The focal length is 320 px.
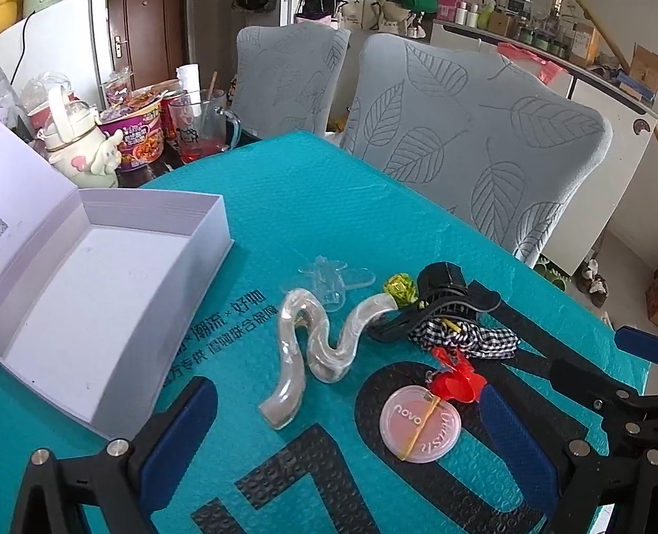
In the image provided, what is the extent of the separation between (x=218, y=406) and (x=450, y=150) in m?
0.472

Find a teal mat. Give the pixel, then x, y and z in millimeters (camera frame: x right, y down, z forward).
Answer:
(295, 185), at (-42, -100, 383)

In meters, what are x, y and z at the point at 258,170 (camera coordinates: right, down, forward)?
(-0.094, -0.128, 0.400)

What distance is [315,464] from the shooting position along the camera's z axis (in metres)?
0.173

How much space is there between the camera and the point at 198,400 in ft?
0.292

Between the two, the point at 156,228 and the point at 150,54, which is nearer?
the point at 156,228

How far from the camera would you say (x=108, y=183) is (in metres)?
0.358

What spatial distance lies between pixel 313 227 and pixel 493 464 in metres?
0.275

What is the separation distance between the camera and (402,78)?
0.470 m

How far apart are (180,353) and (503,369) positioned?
26.0 cm

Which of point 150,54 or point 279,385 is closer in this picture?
point 279,385

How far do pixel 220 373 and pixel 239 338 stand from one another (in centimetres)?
3.3

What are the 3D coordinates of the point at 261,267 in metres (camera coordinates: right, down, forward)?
(-0.063, 0.000, 0.292)

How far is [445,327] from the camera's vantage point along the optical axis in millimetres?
220

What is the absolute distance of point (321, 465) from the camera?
0.567ft

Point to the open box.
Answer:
(87, 299)

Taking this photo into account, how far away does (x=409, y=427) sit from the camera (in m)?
0.182

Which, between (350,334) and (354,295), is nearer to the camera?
(350,334)

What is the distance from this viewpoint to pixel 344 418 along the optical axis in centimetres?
19.6
